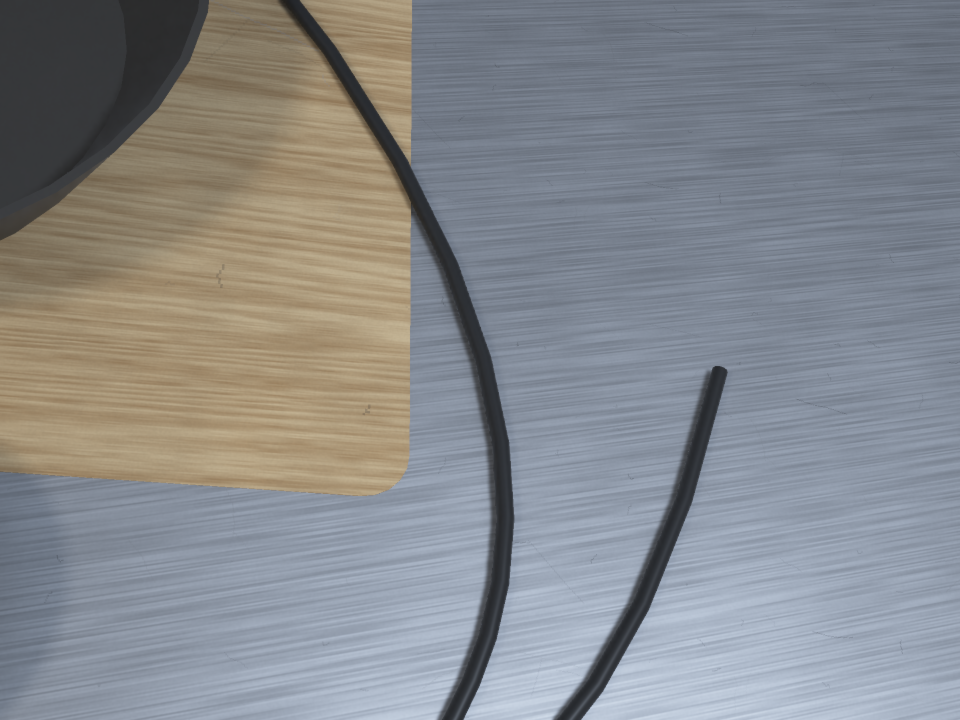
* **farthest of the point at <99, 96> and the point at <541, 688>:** point at <99, 96>
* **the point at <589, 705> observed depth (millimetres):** 360
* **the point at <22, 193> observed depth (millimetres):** 407
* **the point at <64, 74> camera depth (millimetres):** 434
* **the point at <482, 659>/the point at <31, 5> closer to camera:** point at <482, 659>
